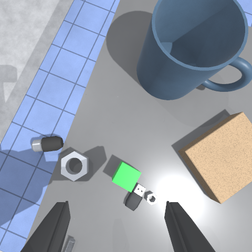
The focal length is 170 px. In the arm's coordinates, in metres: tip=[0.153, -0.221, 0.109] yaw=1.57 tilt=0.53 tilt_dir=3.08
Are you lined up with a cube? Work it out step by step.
Cube: at (126, 176)
Going straight down, the gripper lands at: (114, 180)
Error right in the picture ≈ 0.014 m
Error up in the picture ≈ 0.009 m
Picture right, in the arm's axes = (cos(yaw), sin(yaw)) = (cos(1.57), sin(1.57)) = (0.001, 1.000)
Picture up, in the arm's axes = (-sin(yaw), cos(yaw)) = (-1.000, 0.001)
Move = error right × picture right + error up × picture up = 0.014 × (0.001, 1.000) + 0.009 × (-1.000, 0.001) = (-0.009, 0.014) m
Goal = tip + move = (0.153, -0.221) + (-0.009, 0.014) = (0.144, -0.207) m
Distance to move = √((-0.009)² + 0.014²) = 0.017 m
Lined up (within 0.02 m)? 0.017 < 0.02, so yes
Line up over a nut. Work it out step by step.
Nut: at (154, 200)
Going straight down, the gripper lands at: (114, 180)
Error right in the picture ≈ 0.052 m
Error up in the picture ≈ -0.025 m
Picture right, in the arm's axes = (cos(yaw), sin(yaw)) = (cos(1.57), sin(1.57)) = (0.001, 1.000)
Picture up, in the arm's axes = (-sin(yaw), cos(yaw)) = (-1.000, 0.001)
Move = error right × picture right + error up × picture up = 0.052 × (0.001, 1.000) + (-0.025) × (-1.000, 0.001) = (0.025, 0.052) m
Goal = tip + move = (0.153, -0.221) + (0.025, 0.052) = (0.178, -0.169) m
Distance to move = √(0.025² + 0.052²) = 0.058 m
Lined up already (within 0.02 m)? 0.058 ≥ 0.02, so no
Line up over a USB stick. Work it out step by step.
USB stick: at (135, 197)
Going straight down, the gripper lands at: (114, 180)
Error right in the picture ≈ 0.027 m
Error up in the picture ≈ -0.020 m
Picture right, in the arm's axes = (cos(yaw), sin(yaw)) = (cos(1.57), sin(1.57)) = (0.001, 1.000)
Picture up, in the arm's axes = (-sin(yaw), cos(yaw)) = (-1.000, 0.001)
Move = error right × picture right + error up × picture up = 0.027 × (0.001, 1.000) + (-0.020) × (-1.000, 0.001) = (0.020, 0.027) m
Goal = tip + move = (0.153, -0.221) + (0.020, 0.027) = (0.173, -0.194) m
Distance to move = √(0.020² + 0.027²) = 0.034 m
Lined up already (within 0.02 m)? 0.034 ≥ 0.02, so no
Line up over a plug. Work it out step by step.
Plug: at (48, 144)
Going straight down, the gripper lands at: (114, 180)
Error right in the picture ≈ -0.083 m
Error up in the picture ≈ 0.049 m
Picture right, in the arm's axes = (cos(yaw), sin(yaw)) = (cos(1.57), sin(1.57)) = (0.001, 1.000)
Picture up, in the arm's axes = (-sin(yaw), cos(yaw)) = (-1.000, 0.001)
Move = error right × picture right + error up × picture up = -0.083 × (0.001, 1.000) + 0.049 × (-1.000, 0.001) = (-0.049, -0.083) m
Goal = tip + move = (0.153, -0.221) + (-0.049, -0.083) = (0.104, -0.304) m
Distance to move = √((-0.049)² + (-0.083)²) = 0.096 m
Lined up already (within 0.02 m)? 0.096 ≥ 0.02, so no
